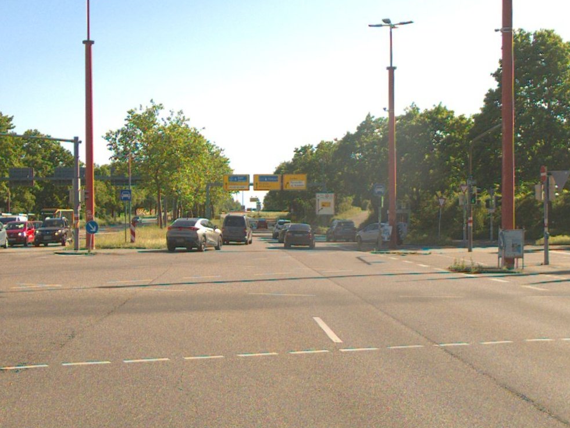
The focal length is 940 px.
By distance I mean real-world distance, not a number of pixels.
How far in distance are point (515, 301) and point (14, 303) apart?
967 cm

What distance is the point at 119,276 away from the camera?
2528 centimetres

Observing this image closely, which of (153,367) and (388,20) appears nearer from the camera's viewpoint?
(153,367)

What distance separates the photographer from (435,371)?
10087mm

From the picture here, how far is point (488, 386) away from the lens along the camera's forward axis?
9.21 metres

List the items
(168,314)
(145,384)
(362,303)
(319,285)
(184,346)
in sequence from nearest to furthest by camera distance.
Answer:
(145,384) < (184,346) < (168,314) < (362,303) < (319,285)

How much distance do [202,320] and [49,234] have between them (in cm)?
4104

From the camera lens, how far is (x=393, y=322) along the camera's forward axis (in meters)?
14.8

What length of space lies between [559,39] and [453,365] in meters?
60.7

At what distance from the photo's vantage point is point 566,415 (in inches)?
312

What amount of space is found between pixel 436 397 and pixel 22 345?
221 inches

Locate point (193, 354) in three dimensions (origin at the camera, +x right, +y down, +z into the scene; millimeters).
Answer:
(-1084, 1591, 11123)

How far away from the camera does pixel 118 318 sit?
1487 cm

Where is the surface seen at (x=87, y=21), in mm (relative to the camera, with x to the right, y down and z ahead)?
(-10024, -9313, 47225)

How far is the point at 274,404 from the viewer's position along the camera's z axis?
26.9 ft

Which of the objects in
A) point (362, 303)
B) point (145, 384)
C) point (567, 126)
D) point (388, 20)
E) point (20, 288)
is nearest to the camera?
point (145, 384)

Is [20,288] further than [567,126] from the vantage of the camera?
No

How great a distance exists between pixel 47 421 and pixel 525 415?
12.7 ft

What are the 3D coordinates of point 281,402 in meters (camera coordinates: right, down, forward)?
(-0.04, 1.58, 8.28)

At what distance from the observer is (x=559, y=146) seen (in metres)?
66.9

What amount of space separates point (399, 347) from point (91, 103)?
3785cm

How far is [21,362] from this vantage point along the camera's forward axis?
1045cm

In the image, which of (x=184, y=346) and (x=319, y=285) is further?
(x=319, y=285)
